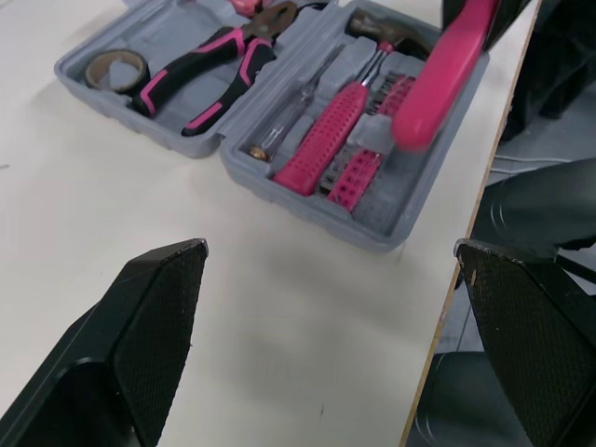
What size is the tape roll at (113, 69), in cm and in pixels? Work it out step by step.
Real size ≈ 4.3 cm
Edges: (88, 64), (149, 77)
Size in pixels = sqrt((149 - 88)^2 + (77 - 64)^2) = 62 px
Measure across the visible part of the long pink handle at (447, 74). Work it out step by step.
Real size ≈ 2.0 cm
Edges: (426, 62), (464, 84)
Size in pixels = sqrt((464 - 426)^2 + (84 - 62)^2) = 44 px
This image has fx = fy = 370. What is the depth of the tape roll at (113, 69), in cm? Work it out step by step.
Depth = focal length * real size / size in pixels = 370 * 4.3 / 62 = 25.7 cm
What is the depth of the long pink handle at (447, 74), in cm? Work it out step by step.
Depth = focal length * real size / size in pixels = 370 * 2.0 / 44 = 16.8 cm
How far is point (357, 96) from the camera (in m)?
0.246
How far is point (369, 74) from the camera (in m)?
0.264
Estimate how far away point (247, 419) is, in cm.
16.5
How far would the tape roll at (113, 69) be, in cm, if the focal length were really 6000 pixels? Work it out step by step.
Depth = focal length * real size / size in pixels = 6000 * 4.3 / 62 = 416.1 cm
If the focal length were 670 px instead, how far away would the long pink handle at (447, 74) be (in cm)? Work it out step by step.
Depth = focal length * real size / size in pixels = 670 * 2.0 / 44 = 30.5 cm
